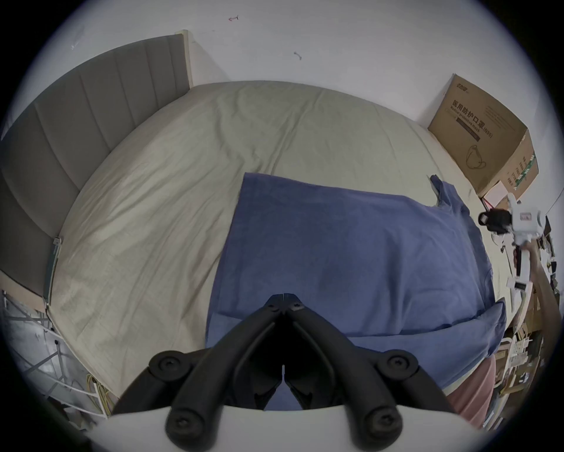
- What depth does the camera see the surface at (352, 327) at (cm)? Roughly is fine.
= 15
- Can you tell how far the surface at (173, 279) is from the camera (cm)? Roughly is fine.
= 16
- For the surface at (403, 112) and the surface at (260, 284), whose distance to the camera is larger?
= surface at (403, 112)
